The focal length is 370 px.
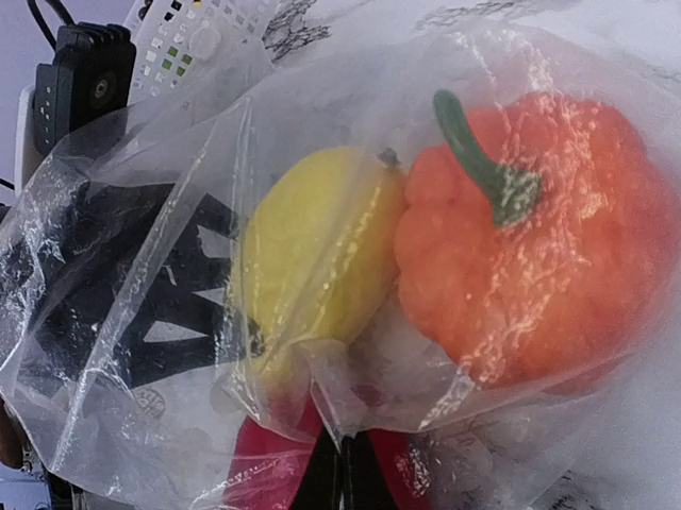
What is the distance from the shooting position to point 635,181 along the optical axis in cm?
7.8

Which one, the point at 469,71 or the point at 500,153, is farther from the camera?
the point at 469,71

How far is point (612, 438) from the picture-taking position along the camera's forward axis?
80 mm

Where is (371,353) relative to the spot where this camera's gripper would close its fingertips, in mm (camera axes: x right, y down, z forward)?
(15, -12, 47)

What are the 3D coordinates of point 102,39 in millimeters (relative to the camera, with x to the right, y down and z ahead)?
(-76, -70, 91)

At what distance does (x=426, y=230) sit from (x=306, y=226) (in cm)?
4.3

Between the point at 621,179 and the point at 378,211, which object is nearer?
the point at 621,179

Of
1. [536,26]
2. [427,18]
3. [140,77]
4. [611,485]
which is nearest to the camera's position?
[611,485]

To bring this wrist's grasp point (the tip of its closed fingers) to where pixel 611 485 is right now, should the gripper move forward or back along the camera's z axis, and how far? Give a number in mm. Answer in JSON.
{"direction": "back", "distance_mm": 18}

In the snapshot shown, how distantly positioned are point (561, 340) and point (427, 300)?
42 millimetres

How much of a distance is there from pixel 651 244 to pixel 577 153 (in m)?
0.035

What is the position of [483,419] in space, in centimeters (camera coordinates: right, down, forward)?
(5.3, 5.9, 11.2)

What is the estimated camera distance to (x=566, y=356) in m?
0.085

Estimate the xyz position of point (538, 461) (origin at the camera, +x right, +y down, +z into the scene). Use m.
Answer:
(0.069, 0.070, 0.095)

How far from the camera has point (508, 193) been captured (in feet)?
0.323

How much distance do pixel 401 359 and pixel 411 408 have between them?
2.0cm

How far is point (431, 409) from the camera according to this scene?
0.123 meters

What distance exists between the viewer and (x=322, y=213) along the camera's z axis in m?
0.130

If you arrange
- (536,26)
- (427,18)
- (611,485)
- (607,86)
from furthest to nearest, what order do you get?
(427,18), (536,26), (607,86), (611,485)

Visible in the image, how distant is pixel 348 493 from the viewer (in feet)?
0.214

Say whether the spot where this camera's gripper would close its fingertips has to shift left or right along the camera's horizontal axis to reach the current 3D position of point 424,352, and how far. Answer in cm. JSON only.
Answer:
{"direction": "right", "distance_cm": 3.4}

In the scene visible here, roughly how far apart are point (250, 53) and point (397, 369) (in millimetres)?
265

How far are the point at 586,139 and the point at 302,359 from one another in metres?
0.121

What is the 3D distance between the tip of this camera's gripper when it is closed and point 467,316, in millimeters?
51

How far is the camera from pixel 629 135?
8.2cm

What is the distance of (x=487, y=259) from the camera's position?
99 mm

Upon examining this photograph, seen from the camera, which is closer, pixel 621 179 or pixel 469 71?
pixel 621 179
